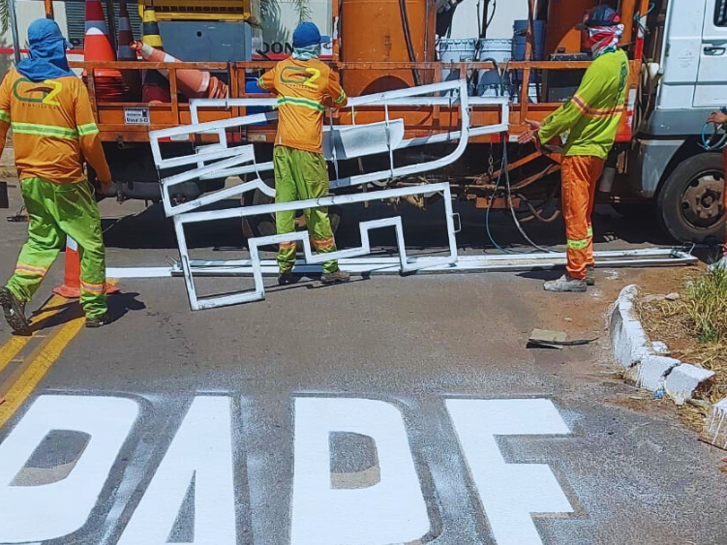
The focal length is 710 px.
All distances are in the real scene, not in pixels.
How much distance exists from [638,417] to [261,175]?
4.01m

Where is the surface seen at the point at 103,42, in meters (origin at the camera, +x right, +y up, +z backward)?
(-2.38, 2.10, -6.36)

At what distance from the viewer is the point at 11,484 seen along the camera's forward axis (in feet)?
10.1

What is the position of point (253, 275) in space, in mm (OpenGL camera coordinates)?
(-912, -22, -5865)

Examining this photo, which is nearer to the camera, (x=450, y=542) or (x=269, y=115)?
(x=450, y=542)

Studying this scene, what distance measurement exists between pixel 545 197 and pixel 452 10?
2.31 m

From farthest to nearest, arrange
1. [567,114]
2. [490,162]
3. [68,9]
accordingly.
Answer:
[68,9] > [490,162] > [567,114]

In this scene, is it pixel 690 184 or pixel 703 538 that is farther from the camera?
pixel 690 184

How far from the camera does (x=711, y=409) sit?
141 inches

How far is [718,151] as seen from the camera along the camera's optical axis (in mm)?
6347

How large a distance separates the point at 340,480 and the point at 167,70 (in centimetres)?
422

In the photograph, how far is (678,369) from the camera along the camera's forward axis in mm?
3868

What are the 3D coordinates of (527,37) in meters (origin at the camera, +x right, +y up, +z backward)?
(1.53, 2.20, -6.63)

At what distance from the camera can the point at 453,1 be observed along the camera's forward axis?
727 cm

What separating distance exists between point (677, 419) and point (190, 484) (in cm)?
244

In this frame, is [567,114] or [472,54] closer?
[567,114]

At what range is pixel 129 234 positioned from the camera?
24.0 ft

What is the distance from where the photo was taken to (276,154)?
5.61 meters

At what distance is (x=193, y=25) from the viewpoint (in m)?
6.20

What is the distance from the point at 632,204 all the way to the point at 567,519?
518 cm

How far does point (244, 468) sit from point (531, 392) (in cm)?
168

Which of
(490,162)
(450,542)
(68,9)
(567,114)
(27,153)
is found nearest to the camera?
(450,542)

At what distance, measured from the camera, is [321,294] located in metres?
5.61
